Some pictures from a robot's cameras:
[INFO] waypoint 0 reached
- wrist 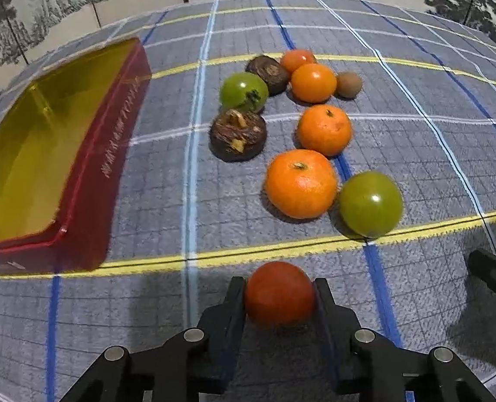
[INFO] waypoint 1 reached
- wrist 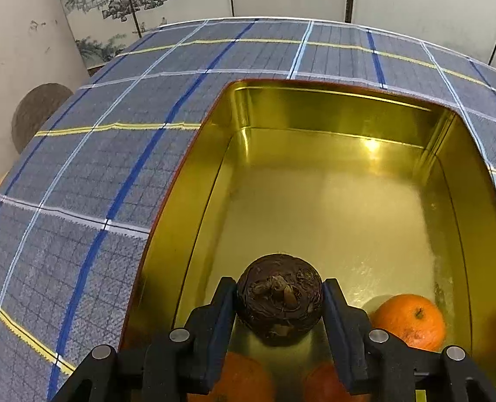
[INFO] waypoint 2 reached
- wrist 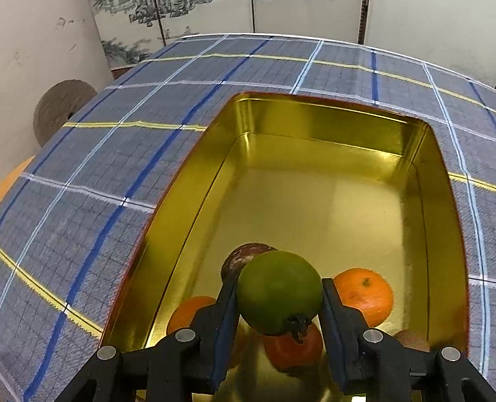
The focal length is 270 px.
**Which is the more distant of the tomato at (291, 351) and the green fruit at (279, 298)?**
The tomato

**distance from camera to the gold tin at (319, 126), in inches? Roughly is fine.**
9 inches

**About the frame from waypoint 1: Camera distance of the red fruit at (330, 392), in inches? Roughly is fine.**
3 inches

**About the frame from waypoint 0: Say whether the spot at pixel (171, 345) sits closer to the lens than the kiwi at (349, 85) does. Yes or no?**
Yes

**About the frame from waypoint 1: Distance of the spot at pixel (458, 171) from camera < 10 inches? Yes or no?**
Yes

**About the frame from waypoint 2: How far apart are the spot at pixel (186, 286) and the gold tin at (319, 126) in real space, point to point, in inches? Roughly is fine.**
7 inches

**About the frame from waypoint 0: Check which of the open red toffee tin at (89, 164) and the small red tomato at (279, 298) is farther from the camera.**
The open red toffee tin

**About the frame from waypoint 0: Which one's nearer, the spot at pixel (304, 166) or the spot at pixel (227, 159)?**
The spot at pixel (304, 166)

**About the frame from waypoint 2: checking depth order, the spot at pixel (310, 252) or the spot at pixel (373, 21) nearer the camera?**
The spot at pixel (310, 252)

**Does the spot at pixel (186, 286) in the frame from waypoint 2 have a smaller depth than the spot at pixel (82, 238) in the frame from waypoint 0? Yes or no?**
No

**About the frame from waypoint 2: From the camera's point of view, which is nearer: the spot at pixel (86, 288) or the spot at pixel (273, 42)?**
The spot at pixel (86, 288)

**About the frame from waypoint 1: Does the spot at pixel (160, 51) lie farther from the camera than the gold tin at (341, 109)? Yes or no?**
Yes

